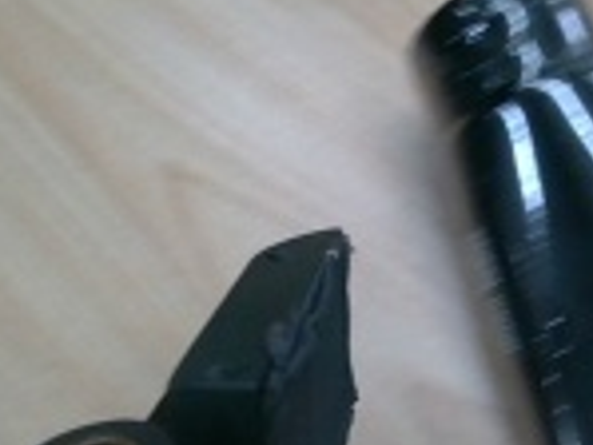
(1) which of pixel (33, 216) and pixel (591, 288) does the camera see from farther away
Solution: Pixel (33, 216).
(2) which of pixel (41, 57) and pixel (431, 85) does the camera see from farther away
Solution: Pixel (41, 57).
(3) i need the depth for pixel (53, 399)
Solution: 17.6 cm.
(4) From this vantage point, how far off is pixel (312, 145)?
Solution: 19.1 cm.
(5) distance camera pixel (177, 141)
Solution: 19.8 cm.
